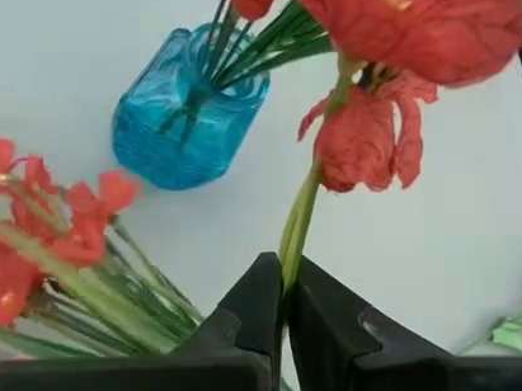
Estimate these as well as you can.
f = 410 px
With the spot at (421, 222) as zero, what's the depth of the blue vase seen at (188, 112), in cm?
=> -22 centimeters
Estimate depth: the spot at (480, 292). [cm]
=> 46 centimeters
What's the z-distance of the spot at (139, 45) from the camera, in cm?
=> 32 centimeters
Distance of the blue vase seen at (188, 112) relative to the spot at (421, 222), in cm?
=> 31 centimeters
